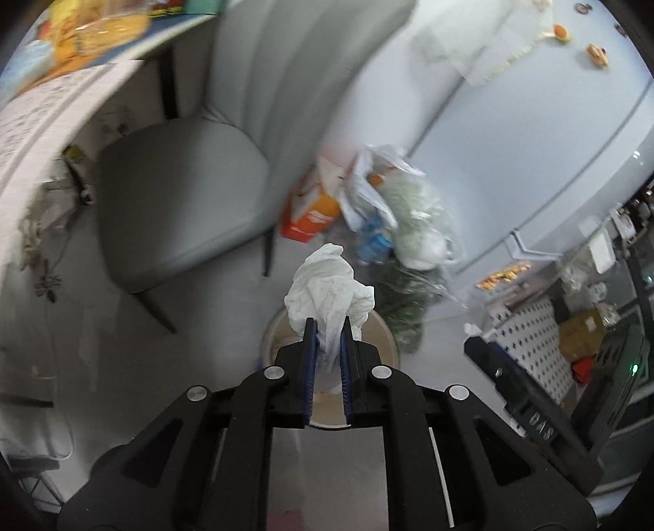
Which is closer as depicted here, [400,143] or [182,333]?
[182,333]

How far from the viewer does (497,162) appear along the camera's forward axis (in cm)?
52.1

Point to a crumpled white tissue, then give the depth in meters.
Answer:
[329, 286], 0.130 meters

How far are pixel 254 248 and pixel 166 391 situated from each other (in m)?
0.60

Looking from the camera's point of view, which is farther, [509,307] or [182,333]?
[509,307]

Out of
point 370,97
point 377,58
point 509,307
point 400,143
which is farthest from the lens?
point 509,307

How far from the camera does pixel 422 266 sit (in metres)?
0.65

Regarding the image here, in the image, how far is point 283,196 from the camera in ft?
1.44

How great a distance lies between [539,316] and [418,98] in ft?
6.14

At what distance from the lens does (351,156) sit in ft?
2.91

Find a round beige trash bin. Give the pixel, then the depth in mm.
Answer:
(386, 333), 452 mm

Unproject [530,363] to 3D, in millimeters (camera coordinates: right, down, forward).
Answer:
(1364, 680, 1162)

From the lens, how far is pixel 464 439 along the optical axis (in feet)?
0.15

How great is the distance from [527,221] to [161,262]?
77.3 cm

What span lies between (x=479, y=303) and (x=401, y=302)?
0.72 m

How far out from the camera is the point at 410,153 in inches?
34.51

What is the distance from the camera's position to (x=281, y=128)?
437 mm

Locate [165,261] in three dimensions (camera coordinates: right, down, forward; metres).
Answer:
(-0.265, -0.001, 0.355)

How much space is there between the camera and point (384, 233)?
0.68m
